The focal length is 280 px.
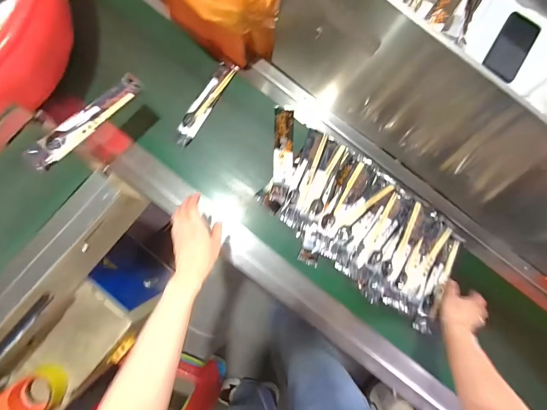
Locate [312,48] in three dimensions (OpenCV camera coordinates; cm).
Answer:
(10.4, -41.1, 72.2)

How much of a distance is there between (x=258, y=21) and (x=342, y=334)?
728 millimetres

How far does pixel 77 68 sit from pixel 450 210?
3.451 feet

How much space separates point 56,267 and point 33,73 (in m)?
0.38

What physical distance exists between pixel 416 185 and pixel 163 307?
624 mm

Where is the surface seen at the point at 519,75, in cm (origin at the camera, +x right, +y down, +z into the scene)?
(52.9, -27.8, 59.4)

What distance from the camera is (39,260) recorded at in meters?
0.49

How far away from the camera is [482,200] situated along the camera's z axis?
2.311 ft

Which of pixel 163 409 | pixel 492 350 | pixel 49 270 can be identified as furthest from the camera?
pixel 492 350

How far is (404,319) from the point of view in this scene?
657 millimetres

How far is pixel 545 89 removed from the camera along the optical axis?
516 mm

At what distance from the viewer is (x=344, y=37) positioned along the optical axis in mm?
688

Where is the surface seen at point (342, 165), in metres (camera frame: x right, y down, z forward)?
(0.171, -0.097, 0.682)

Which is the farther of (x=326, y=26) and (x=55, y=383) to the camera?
(x=326, y=26)

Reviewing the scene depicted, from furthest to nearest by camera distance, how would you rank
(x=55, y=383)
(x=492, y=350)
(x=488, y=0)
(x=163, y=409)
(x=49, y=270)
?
(x=492, y=350), (x=488, y=0), (x=55, y=383), (x=49, y=270), (x=163, y=409)

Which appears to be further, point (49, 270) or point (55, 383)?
point (55, 383)

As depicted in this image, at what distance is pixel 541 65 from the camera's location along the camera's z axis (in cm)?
56.9

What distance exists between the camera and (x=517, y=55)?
0.63m

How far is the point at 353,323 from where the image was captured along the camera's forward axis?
0.64 metres

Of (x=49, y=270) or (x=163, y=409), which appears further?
(x=49, y=270)

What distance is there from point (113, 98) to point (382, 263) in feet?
2.22

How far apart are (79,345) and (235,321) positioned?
75.0 cm

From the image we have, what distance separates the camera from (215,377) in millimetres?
1053
